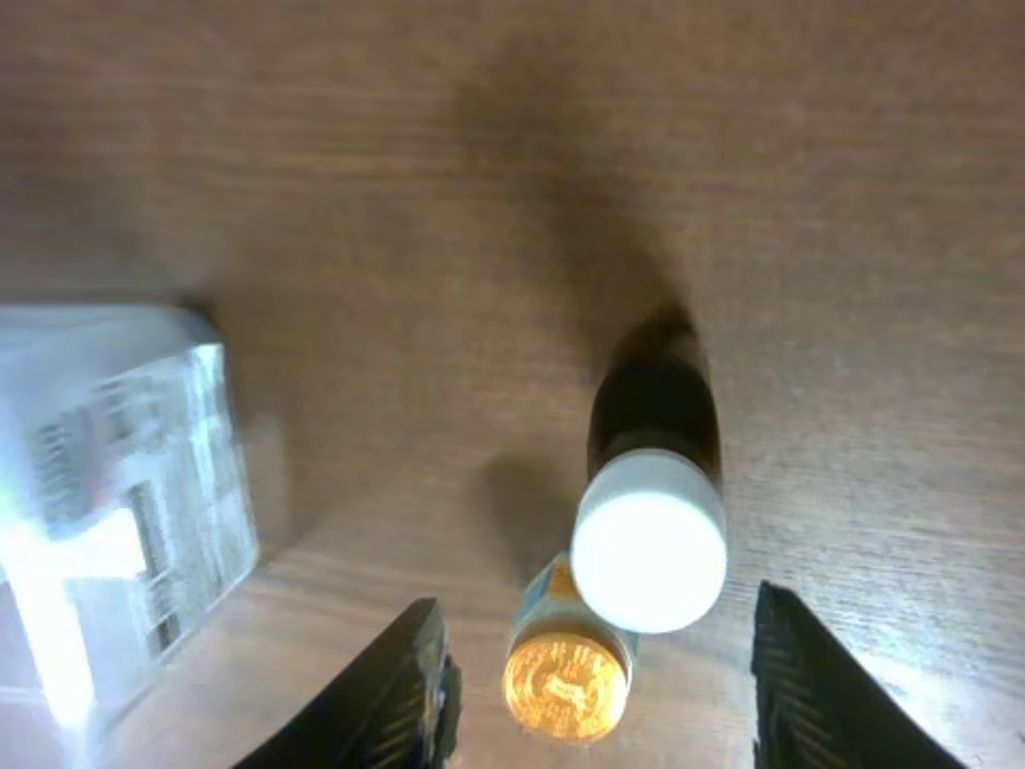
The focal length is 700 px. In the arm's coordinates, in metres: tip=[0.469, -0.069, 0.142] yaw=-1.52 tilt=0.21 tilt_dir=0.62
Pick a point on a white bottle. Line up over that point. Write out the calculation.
White bottle: at (75, 543)
Where the gripper would land: (623, 378)
Error right in the image: about -0.138 m
Error up in the image: about -0.029 m
Image right, in the arm's axes = (cos(yaw), sin(yaw)) = (cos(-1.52), sin(-1.52)) = (0.051, -0.999)
Image up, in the arm's axes = (-sin(yaw), cos(yaw)) = (0.999, 0.051)
Move = error right * image right + error up * image up = -0.138 * (0.051, -0.999) + (-0.029) * (0.999, 0.051) = (-0.036, 0.136) m
Goal = tip + move = (0.469, -0.069) + (-0.036, 0.136) = (0.433, 0.067) m
Distance to move = sqrt((-0.036)^2 + 0.136^2) = 0.141 m
Already lined up (within 0.02 m)? 0.141 >= 0.02, so no
